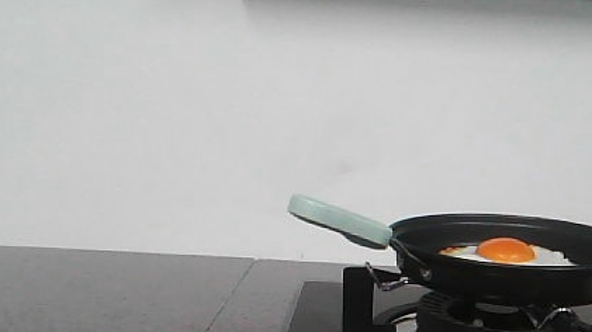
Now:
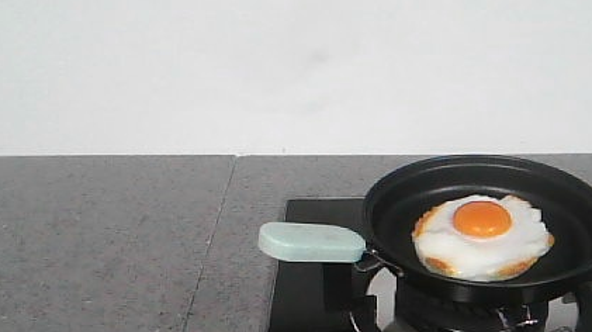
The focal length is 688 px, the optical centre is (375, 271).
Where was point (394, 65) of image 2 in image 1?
[413, 178]
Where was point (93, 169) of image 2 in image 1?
[114, 258]
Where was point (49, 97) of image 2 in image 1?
[86, 191]
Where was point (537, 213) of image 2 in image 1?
[559, 253]
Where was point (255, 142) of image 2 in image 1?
[274, 246]
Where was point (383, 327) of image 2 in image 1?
out of view
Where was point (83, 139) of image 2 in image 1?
[109, 234]
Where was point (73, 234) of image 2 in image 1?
[86, 292]
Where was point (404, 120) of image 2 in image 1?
hidden
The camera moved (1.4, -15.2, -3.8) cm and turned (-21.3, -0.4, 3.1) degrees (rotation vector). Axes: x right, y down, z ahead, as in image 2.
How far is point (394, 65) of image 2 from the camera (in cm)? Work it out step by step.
Match in image 1: (413, 178)
Lens distortion: small
With the camera's turn undone = (413, 178) rotated by (21.3, 0.4, -3.1) degrees = (410, -113)
Parallax in y = -113 - 65 = -178 px
Pixels from centre = -113 - 271 = -384 px
Depth = (focal length * move down - pixels from centre * move ahead) / parallax = (688 * (-15.2) - (-384) * (-3.8)) / (-178) = (-10457.6 - 1459.2) / (-178) = -11916.8 / (-178) = 66.9 cm
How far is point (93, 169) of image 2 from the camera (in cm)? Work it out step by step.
Match in image 1: (114, 258)
Lens distortion: small
With the camera's turn undone = (114, 258) rotated by (21.3, 0.4, -3.1) degrees = (92, 4)
Parallax in y = 4 - 169 = -165 px
Pixels from centre = 4 - 271 = -267 px
Depth = (focal length * move down - pixels from centre * move ahead) / parallax = (688 * (-15.2) - (-267) * (-3.8)) / (-165) = (-10457.6 - 1014.6) / (-165) = -11472.2 / (-165) = 69.5 cm
